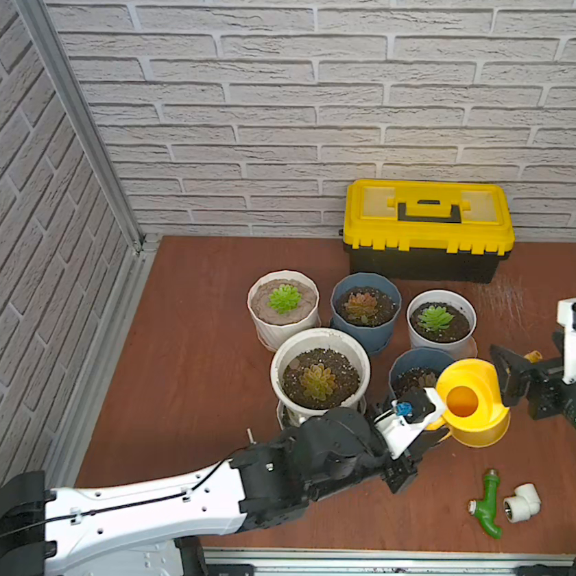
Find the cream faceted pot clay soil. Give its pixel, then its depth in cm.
(282, 303), 95.2 cm
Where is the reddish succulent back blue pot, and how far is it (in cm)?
(361, 306), 96.6 cm
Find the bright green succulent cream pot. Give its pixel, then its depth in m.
(285, 298), 0.953 m
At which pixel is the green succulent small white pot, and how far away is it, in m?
(434, 318), 0.951 m
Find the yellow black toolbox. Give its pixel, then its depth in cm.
(421, 230), 101.9 cm
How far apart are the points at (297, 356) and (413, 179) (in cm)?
49.4
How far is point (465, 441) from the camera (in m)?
0.72
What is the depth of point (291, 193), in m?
1.16
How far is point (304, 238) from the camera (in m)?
1.25
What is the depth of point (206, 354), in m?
1.02
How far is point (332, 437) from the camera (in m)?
0.52
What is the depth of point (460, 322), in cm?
96.8
